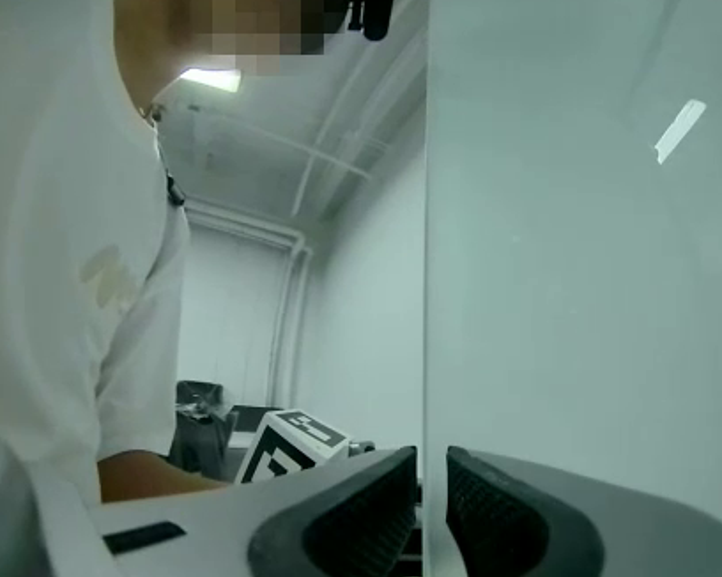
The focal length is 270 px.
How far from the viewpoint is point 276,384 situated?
3407mm

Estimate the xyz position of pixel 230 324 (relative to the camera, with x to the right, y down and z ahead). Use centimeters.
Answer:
(-173.0, 44.7, 353.3)

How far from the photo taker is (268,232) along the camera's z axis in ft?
12.943

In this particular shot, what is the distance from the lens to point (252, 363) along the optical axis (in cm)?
347.6

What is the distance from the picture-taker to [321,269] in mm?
4250

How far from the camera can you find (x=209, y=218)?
3.690 m

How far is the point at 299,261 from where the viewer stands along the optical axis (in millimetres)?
4229

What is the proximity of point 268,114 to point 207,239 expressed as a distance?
1.849 meters

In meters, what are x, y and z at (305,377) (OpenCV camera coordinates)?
(-0.766, 1.160, 3.502)

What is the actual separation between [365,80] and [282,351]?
3.406m

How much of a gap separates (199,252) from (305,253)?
1512mm

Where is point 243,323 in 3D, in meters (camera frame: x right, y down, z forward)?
(-1.584, 0.434, 3.601)

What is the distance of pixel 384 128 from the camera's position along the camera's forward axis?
3.012 m

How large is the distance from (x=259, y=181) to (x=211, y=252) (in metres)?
1.424

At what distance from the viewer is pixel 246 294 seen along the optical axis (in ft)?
12.256

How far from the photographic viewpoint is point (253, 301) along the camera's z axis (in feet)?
12.289

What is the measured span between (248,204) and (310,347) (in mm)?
2388
